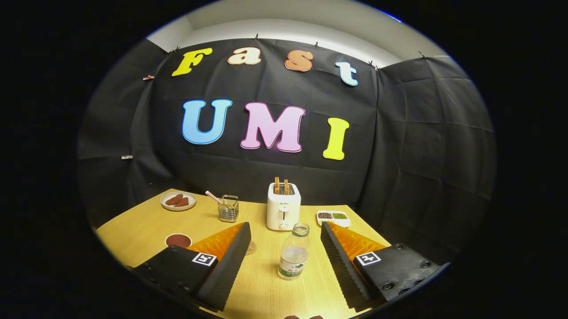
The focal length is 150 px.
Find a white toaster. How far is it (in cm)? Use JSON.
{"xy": [282, 211], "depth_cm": 45.7}
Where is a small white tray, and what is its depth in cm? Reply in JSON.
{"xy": [344, 223], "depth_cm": 53.9}
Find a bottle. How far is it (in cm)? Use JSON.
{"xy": [296, 243], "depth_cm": 22.5}
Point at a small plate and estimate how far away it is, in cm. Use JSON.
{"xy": [166, 197], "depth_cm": 53.7}
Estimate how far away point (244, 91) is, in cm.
70.2
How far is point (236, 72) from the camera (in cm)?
67.2
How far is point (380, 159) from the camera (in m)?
0.87
